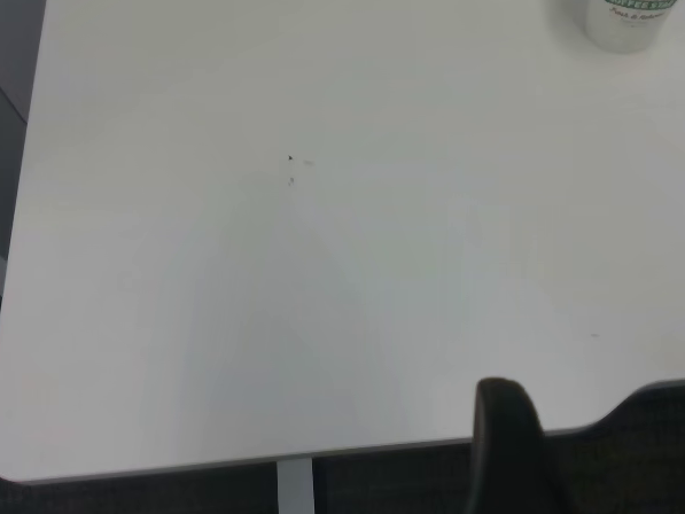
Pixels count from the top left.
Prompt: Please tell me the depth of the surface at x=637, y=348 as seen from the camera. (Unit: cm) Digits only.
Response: 49.2

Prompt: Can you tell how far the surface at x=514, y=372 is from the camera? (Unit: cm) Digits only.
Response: 49.1

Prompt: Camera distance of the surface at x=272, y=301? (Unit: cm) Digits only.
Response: 53.0

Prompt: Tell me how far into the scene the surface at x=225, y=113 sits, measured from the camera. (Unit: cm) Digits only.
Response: 60.9

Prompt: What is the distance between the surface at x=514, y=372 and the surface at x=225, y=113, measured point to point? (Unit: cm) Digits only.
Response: 32.4

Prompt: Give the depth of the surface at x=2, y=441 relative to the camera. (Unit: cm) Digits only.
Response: 49.8

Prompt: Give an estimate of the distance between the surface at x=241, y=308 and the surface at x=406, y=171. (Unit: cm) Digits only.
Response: 17.2

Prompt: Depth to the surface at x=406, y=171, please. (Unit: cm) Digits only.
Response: 57.0

